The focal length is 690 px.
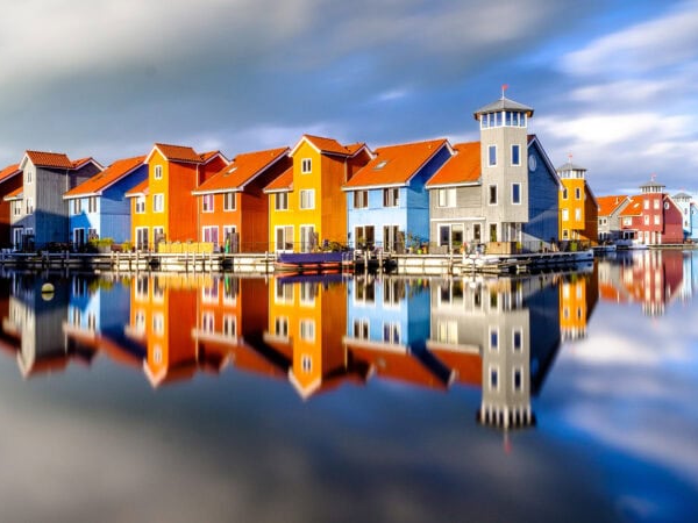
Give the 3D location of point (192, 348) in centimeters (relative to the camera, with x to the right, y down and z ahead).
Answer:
(-360, 200, 1582)

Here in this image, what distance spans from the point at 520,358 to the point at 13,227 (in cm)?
6301

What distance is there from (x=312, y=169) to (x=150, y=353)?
37.1 meters

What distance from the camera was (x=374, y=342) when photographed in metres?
16.7

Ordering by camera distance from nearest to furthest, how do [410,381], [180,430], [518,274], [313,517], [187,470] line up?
[313,517] < [187,470] < [180,430] < [410,381] < [518,274]

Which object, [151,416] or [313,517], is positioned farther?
[151,416]

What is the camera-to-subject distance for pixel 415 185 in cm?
4917

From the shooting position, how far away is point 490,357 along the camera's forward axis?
48.2 feet

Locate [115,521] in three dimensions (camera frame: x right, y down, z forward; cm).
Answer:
(-216, 241, 632)

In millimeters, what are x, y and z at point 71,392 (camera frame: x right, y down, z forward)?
(-4699, 2218, 11529)

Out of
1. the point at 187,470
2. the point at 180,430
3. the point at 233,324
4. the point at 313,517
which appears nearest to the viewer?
the point at 313,517

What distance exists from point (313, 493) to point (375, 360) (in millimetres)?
7400

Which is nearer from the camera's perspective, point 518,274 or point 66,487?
point 66,487

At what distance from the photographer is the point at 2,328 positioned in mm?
19187

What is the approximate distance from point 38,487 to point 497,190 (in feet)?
139

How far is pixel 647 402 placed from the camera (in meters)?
10.8

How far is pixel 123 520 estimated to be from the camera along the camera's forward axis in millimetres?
6346

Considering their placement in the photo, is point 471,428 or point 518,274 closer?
point 471,428

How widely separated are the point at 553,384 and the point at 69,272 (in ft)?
142

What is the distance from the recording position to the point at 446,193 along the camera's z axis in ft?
162

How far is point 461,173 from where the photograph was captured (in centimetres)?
4899

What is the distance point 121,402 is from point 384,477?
516cm

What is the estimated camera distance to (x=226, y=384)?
12.1 m
